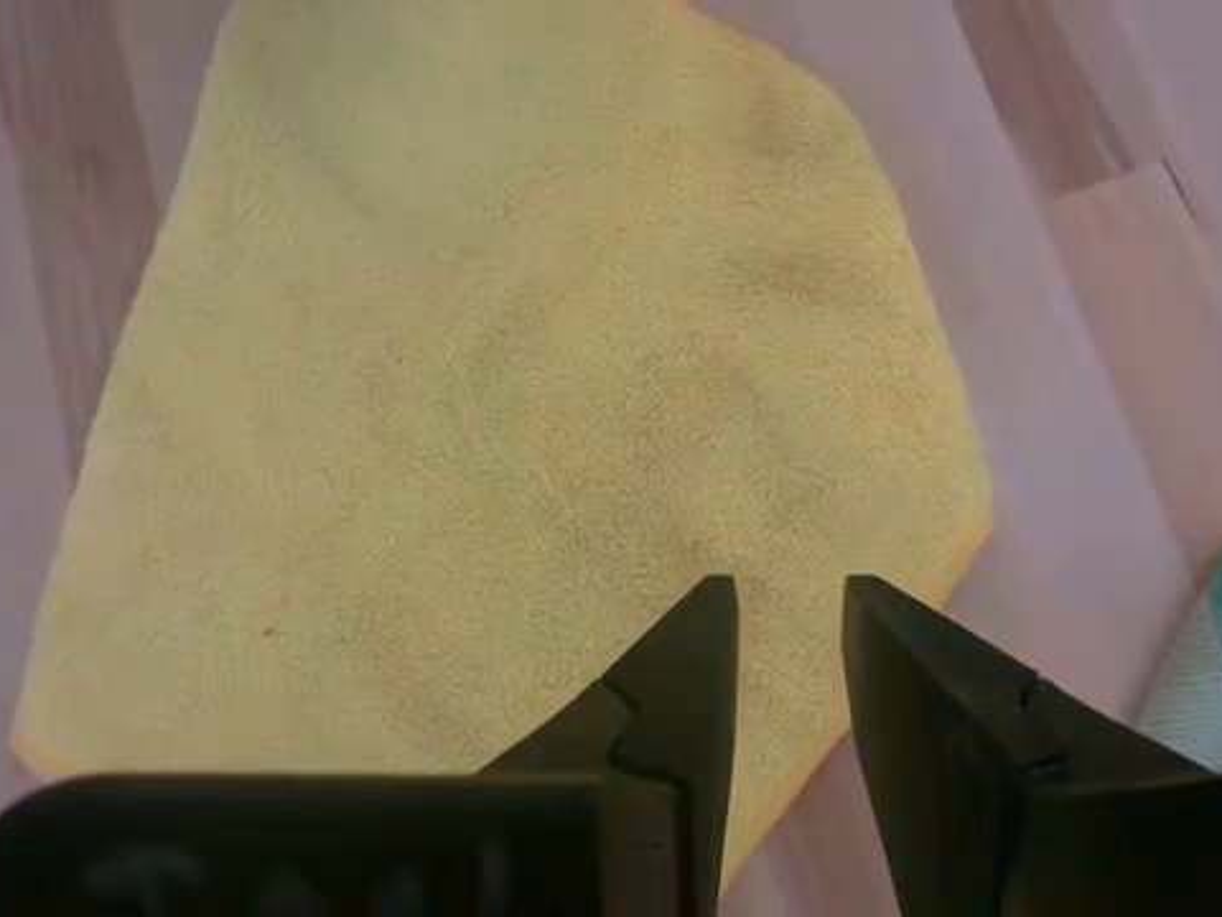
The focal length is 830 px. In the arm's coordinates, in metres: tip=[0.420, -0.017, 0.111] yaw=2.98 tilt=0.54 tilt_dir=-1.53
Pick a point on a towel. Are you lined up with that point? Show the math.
Towel: at (535, 378)
Going straight down, the gripper lands at: (800, 606)
Error right in the picture ≈ -0.078 m
Error up in the picture ≈ 0.067 m
Picture right, in the arm's axes = (cos(yaw), sin(yaw)) = (cos(2.98), sin(2.98)) = (-0.987, 0.161)
Picture up, in the arm's axes = (-sin(yaw), cos(yaw)) = (-0.161, -0.987)
Move = error right × picture right + error up × picture up = -0.078 × (-0.987, 0.161) + 0.067 × (-0.161, -0.987) = (0.066, -0.079) m
Goal = tip + move = (0.420, -0.017) + (0.066, -0.079) = (0.486, -0.096) m
Distance to move = √(0.066² + (-0.079)²) = 0.103 m
Lined up (within 0.02 m)? 0.103 ≥ 0.02, so no
